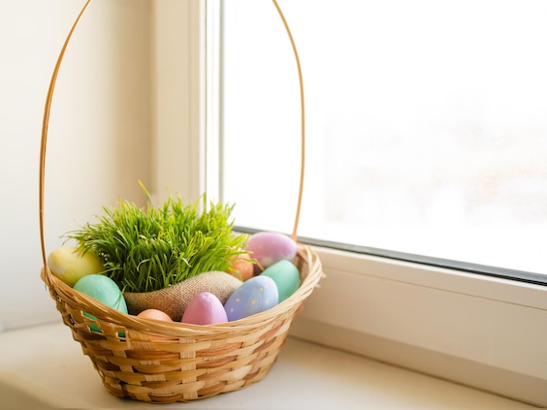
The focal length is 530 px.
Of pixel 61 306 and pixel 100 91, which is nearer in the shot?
pixel 61 306

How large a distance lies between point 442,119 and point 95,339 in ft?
1.53

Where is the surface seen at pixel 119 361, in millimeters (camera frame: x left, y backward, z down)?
(151, -528, 153)

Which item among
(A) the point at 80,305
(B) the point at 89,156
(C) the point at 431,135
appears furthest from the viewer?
(B) the point at 89,156

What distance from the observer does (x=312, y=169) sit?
0.81 metres

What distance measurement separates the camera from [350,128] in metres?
0.75

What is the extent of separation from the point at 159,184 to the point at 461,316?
1.79ft

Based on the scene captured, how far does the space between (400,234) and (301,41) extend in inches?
13.0

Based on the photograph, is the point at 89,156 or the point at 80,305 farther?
the point at 89,156

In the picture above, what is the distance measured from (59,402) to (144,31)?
60cm

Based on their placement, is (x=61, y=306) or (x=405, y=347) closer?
(x=61, y=306)

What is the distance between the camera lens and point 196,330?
1.64 ft

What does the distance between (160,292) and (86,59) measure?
435mm

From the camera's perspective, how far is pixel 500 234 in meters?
0.62

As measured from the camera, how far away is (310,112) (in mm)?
808

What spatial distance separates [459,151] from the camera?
0.64 meters

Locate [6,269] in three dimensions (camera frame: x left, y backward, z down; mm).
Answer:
(377, -763, 92)

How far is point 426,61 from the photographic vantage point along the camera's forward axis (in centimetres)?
67

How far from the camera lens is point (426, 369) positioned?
2.18 ft

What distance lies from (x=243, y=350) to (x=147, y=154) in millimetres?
480

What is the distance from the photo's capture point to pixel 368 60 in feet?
2.38

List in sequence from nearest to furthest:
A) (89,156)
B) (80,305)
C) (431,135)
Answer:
(80,305) < (431,135) < (89,156)

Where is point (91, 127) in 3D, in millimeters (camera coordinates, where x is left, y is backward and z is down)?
(284, -840, -121)
